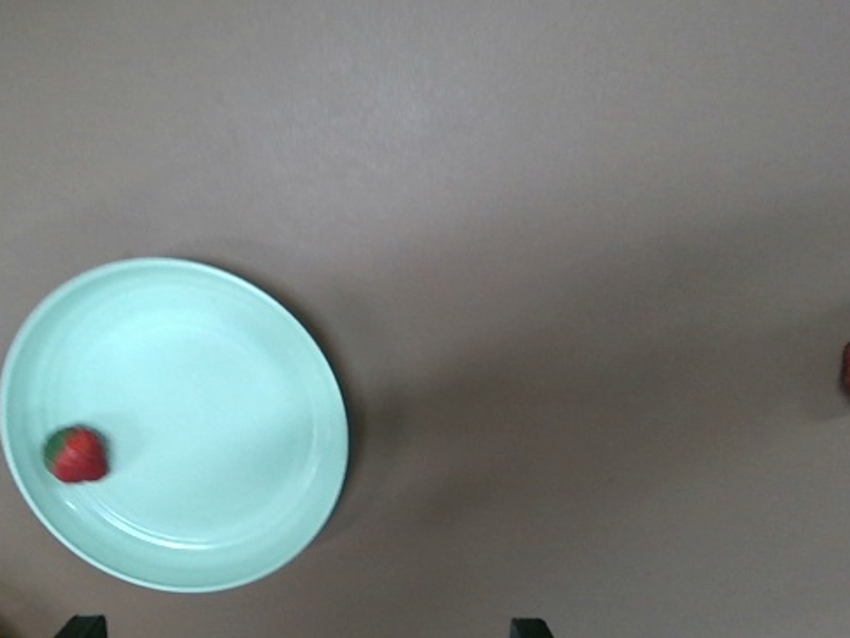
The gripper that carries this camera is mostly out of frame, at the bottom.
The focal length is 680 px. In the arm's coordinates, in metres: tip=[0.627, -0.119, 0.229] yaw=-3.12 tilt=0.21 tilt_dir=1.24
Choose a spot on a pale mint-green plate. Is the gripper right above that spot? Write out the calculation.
Pale mint-green plate: at (211, 393)
Going straight down, the gripper lands at: (365, 369)
Error right in the picture ≈ -0.088 m
Error up in the picture ≈ -0.012 m
Picture right, in the arm's axes = (cos(yaw), sin(yaw)) = (cos(-3.12), sin(-3.12)) = (-1.000, -0.022)
Picture up, in the arm's axes = (-sin(yaw), cos(yaw)) = (0.022, -1.000)
Move = error right · picture right + error up · picture up = -0.088 · (-1.000, -0.022) + (-0.012) · (0.022, -1.000) = (0.088, 0.014) m
Target = tip + move = (0.627, -0.119) + (0.088, 0.014) = (0.715, -0.105) m
Distance to move = √(0.088² + 0.014²) = 0.089 m
Lined up (within 0.02 m)? 0.089 ≥ 0.02, so no
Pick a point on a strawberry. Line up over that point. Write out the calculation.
Strawberry: at (74, 451)
Going straight down, the gripper lands at: (365, 369)
Error right in the picture ≈ -0.164 m
Error up in the picture ≈ -0.039 m
Picture right, in the arm's axes = (cos(yaw), sin(yaw)) = (cos(-3.12), sin(-3.12)) = (-1.000, -0.022)
Picture up, in the arm's axes = (-sin(yaw), cos(yaw)) = (0.022, -1.000)
Move = error right · picture right + error up · picture up = -0.164 · (-1.000, -0.022) + (-0.039) · (0.022, -1.000) = (0.163, 0.043) m
Target = tip + move = (0.627, -0.119) + (0.163, 0.043) = (0.790, -0.076) m
Distance to move = √(0.163² + 0.043²) = 0.169 m
Lined up before moving (within 0.02 m)? 0.169 ≥ 0.02, so no
